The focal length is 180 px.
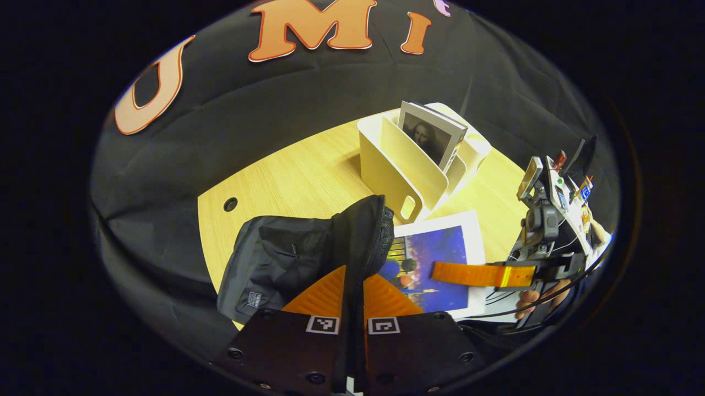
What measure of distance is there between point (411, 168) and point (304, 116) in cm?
39.9

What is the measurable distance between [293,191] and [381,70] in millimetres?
580

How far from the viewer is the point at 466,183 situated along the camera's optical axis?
48.4 cm

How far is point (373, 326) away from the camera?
0.061m

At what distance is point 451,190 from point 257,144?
0.626 meters

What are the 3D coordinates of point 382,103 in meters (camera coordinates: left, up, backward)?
(-0.134, 0.481, -0.639)

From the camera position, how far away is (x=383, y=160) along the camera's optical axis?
1.099 ft

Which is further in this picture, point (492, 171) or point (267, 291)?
point (492, 171)

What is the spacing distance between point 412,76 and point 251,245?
2.928 ft

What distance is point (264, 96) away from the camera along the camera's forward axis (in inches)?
14.38

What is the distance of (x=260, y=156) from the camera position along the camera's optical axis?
55.2 centimetres

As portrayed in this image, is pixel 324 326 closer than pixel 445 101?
Yes

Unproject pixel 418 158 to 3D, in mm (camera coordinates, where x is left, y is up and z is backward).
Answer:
(-150, 110, -360)

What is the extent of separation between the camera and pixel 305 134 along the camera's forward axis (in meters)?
0.593

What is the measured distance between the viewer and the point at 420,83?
601 millimetres

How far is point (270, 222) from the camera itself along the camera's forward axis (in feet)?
1.173

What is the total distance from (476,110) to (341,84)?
91.0 cm

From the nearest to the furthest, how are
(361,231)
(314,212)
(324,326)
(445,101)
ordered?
(324,326)
(361,231)
(314,212)
(445,101)

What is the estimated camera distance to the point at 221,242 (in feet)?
1.285

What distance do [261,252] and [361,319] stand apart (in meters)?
0.306

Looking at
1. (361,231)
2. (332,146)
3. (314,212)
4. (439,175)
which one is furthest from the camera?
(332,146)

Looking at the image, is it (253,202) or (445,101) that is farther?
(445,101)

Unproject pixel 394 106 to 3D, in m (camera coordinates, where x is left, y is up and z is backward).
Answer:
(-0.202, 0.503, -0.692)
